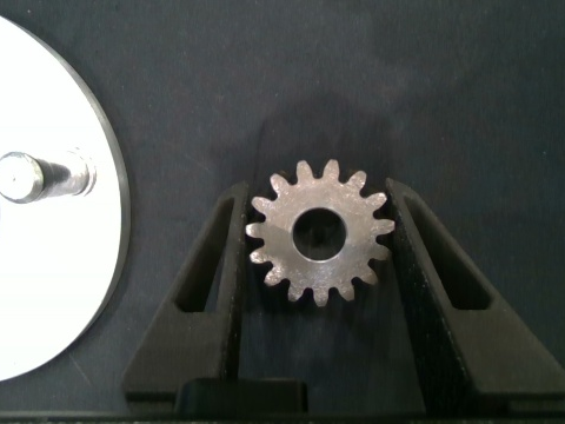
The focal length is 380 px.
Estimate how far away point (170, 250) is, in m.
0.134
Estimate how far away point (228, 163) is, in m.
0.126
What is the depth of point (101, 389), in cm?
14.6
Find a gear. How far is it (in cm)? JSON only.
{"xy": [319, 196], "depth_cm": 10.9}
